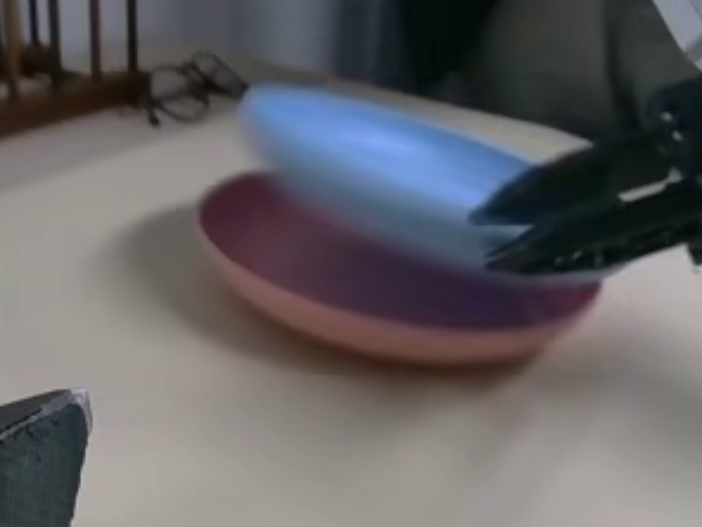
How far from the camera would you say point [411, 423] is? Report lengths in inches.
13.0 inches
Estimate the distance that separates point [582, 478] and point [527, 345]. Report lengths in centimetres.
7.3 centimetres
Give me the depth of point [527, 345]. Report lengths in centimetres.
36.8 centimetres
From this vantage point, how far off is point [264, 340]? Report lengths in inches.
14.6 inches
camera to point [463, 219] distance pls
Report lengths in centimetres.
36.7 centimetres
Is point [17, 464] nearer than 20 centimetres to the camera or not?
Yes
